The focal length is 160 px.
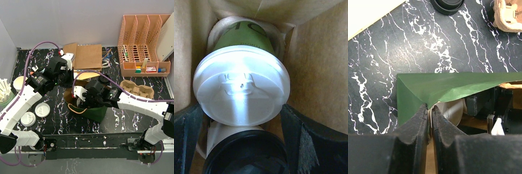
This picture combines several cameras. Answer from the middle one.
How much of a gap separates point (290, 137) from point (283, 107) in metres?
0.029

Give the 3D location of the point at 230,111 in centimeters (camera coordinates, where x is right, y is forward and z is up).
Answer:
(-2.8, 14.2, -2.3)

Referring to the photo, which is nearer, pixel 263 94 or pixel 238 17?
pixel 263 94

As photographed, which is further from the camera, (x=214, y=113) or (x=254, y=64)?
(x=214, y=113)

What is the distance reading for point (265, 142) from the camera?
0.140 m

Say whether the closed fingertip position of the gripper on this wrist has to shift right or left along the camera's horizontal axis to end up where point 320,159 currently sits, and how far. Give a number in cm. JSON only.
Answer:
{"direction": "right", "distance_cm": 4.5}

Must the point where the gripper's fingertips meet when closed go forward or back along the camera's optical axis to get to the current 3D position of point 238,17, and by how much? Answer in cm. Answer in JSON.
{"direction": "forward", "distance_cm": 3.4}

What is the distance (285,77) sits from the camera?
0.133 meters

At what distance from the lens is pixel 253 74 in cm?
12.3

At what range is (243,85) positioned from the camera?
130 mm

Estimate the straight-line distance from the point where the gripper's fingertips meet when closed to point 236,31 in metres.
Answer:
0.078

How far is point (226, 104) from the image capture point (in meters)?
0.139

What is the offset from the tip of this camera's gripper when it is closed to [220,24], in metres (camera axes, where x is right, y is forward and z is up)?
(-0.027, 0.029, 0.090)

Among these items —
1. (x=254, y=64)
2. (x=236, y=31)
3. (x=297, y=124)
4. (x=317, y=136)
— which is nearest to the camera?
(x=317, y=136)

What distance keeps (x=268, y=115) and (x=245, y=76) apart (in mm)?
45

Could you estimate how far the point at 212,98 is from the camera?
5.27 inches

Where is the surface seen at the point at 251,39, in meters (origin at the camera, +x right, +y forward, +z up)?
(-0.010, 0.149, 0.045)

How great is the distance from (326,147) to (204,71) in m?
0.100

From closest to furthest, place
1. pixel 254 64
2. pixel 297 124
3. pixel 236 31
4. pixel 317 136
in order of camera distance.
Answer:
1. pixel 317 136
2. pixel 297 124
3. pixel 254 64
4. pixel 236 31

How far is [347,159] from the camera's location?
5.5 centimetres

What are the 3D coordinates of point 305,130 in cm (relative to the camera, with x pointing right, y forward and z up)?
(2.4, 8.7, -2.3)

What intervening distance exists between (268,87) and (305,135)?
2.13 inches

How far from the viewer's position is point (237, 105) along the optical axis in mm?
140

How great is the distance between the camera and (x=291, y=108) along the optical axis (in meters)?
0.129

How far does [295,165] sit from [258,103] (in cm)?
5.8

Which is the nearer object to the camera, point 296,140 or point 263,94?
point 296,140

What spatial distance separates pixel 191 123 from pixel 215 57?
0.052 m
